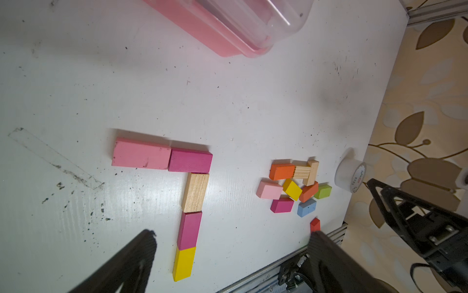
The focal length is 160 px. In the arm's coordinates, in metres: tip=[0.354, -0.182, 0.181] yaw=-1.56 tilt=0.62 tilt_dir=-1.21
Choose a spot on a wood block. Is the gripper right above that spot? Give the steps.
Wood block: at (197, 180)
Going straight down, the gripper lands at: (170, 160)
Gap right in the picture ≈ 0.037 m
Gap up in the picture ≈ -0.037 m
Picture right, in the arm's axes = (cos(yaw), sin(yaw)) = (cos(-1.56), sin(-1.56)) = (0.011, -1.000)
Picture up, in the arm's axes = (-sin(yaw), cos(yaw)) = (1.000, 0.011)
Move = gap right * picture right + gap up * picture up = 0.037 * (0.011, -1.000) + (-0.037) * (1.000, 0.011) = (-0.037, -0.037) m
Target = tip + move = (0.354, -0.182) + (-0.037, -0.037) = (0.317, -0.219) m
Distance to move = sqrt((-0.037)^2 + (-0.037)^2) = 0.052 m
Lined up (within 0.02 m)? 0.052 >= 0.02, so no
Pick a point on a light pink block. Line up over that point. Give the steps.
Light pink block: at (268, 190)
Going straight down, the gripper lands at: (170, 160)
Gap right in the picture ≈ 0.185 m
Gap up in the picture ≈ -0.099 m
Picture right, in the arm's axes = (cos(yaw), sin(yaw)) = (cos(-1.56), sin(-1.56)) = (0.011, -1.000)
Picture up, in the arm's axes = (-sin(yaw), cos(yaw)) = (1.000, 0.011)
Move = gap right * picture right + gap up * picture up = 0.185 * (0.011, -1.000) + (-0.099) * (1.000, 0.011) = (-0.097, -0.186) m
Target = tip + move = (0.354, -0.182) + (-0.097, -0.186) = (0.257, -0.368) m
Distance to move = sqrt((-0.097)^2 + (-0.186)^2) = 0.210 m
Lined up to begin with (within 0.02 m)? 0.210 >= 0.02, so no
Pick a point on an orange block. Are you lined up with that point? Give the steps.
Orange block: at (281, 171)
Going straight down, the gripper lands at: (170, 160)
Gap right in the picture ≈ 0.217 m
Gap up in the picture ≈ -0.065 m
Picture right, in the arm's axes = (cos(yaw), sin(yaw)) = (cos(-1.56), sin(-1.56)) = (0.011, -1.000)
Picture up, in the arm's axes = (-sin(yaw), cos(yaw)) = (1.000, 0.011)
Move = gap right * picture right + gap up * picture up = 0.217 * (0.011, -1.000) + (-0.065) * (1.000, 0.011) = (-0.063, -0.218) m
Target = tip + move = (0.354, -0.182) + (-0.063, -0.218) = (0.291, -0.400) m
Distance to move = sqrt((-0.063)^2 + (-0.218)^2) = 0.227 m
Lined up (within 0.02 m)? 0.227 >= 0.02, so no
